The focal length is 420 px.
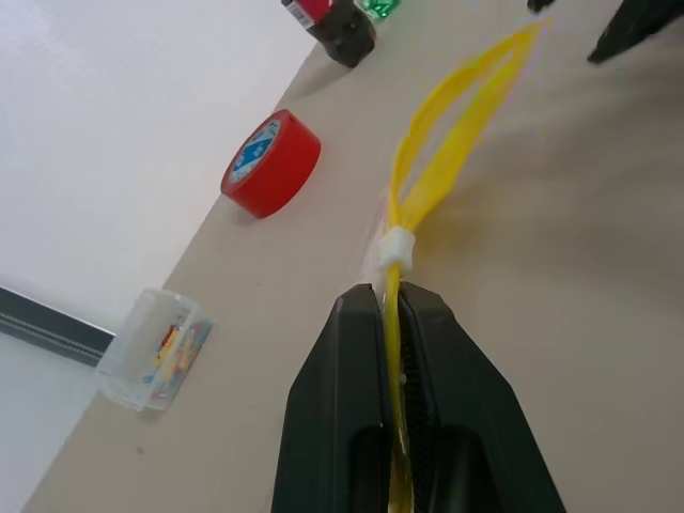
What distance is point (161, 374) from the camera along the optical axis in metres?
0.362

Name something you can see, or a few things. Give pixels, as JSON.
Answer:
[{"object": "clear plastic bag", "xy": [455, 128]}]

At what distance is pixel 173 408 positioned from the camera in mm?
354

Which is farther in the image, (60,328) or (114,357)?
(60,328)

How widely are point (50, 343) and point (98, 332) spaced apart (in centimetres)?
6.8

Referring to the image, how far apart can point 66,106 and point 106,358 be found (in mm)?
445

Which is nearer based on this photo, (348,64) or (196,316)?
(196,316)

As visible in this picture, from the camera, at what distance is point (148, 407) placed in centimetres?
39.0

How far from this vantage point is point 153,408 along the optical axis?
1.252 feet

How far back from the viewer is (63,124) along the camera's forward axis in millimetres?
651

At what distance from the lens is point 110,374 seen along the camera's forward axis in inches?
16.17

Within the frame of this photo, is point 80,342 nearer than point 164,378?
No

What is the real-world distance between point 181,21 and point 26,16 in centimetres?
20.4

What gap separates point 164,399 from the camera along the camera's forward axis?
1.186 ft

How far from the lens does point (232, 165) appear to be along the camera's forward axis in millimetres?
476

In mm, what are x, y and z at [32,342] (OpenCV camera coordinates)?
(-485, 128, 654)

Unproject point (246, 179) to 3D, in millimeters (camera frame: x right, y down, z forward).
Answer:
(-94, -80, 413)
